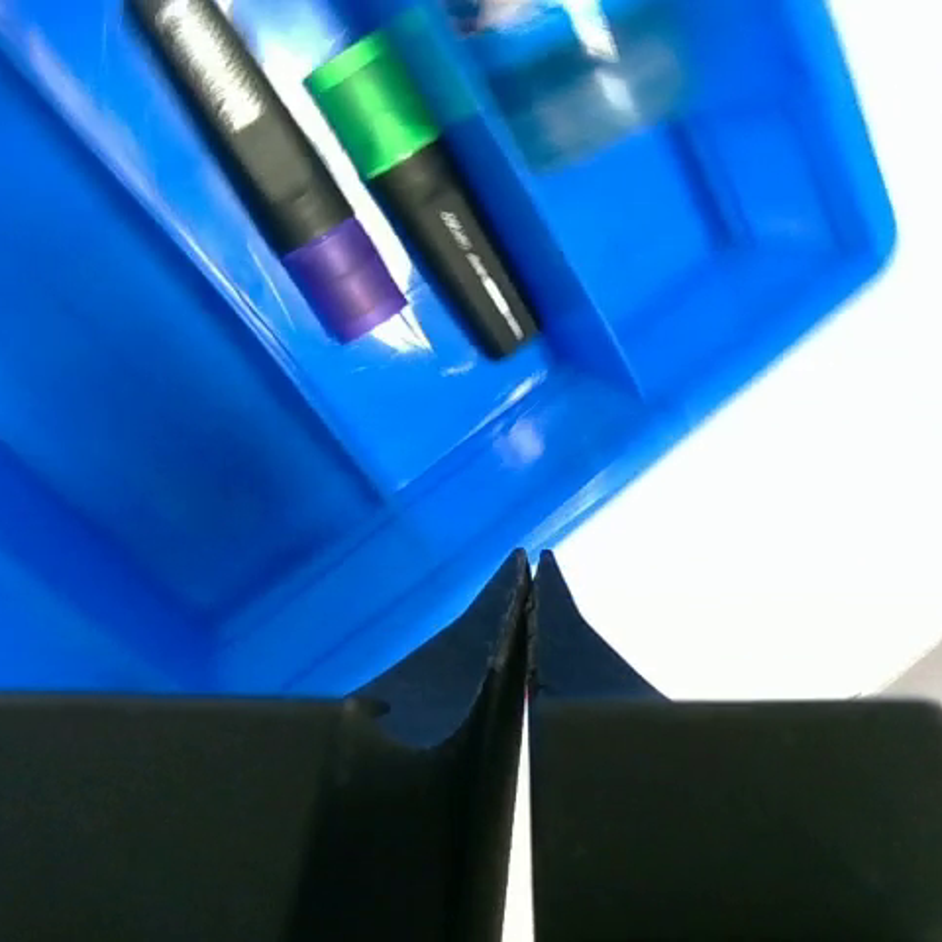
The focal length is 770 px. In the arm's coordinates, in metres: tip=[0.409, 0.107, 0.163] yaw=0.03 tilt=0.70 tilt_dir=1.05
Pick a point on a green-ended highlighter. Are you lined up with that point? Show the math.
Green-ended highlighter: at (364, 93)
Going straight down, the gripper lands at: (385, 416)
Offset right in the image ~ -0.004 m
Offset up in the image ~ 0.103 m
Image right, in the arm's axes = (cos(yaw), sin(yaw)) = (cos(0.03), sin(0.03)) = (1.000, 0.030)
Image up, in the arm's axes = (-sin(yaw), cos(yaw)) = (-0.030, 1.000)
Move = offset right * image right + offset up * image up = -0.004 * (1.000, 0.030) + 0.103 * (-0.030, 1.000) = (-0.007, 0.103) m
Target = tip + move = (0.409, 0.107) + (-0.007, 0.103) = (0.402, 0.210) m
Distance to move = sqrt((-0.007)**2 + 0.103**2) = 0.103 m
Lined up (within 0.02 m)? 0.103 >= 0.02, so no
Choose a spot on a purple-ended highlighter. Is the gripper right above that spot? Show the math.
Purple-ended highlighter: at (285, 187)
Going straight down, the gripper lands at: (385, 416)
Offset right in the image ~ -0.029 m
Offset up in the image ~ 0.076 m
Image right, in the arm's axes = (cos(yaw), sin(yaw)) = (cos(0.03), sin(0.03)) = (1.000, 0.030)
Image up, in the arm's axes = (-sin(yaw), cos(yaw)) = (-0.030, 1.000)
Move = offset right * image right + offset up * image up = -0.029 * (1.000, 0.030) + 0.076 * (-0.030, 1.000) = (-0.031, 0.075) m
Target = tip + move = (0.409, 0.107) + (-0.031, 0.075) = (0.378, 0.182) m
Distance to move = sqrt((-0.031)**2 + 0.075**2) = 0.081 m
Lined up (within 0.02 m)? 0.081 >= 0.02, so no
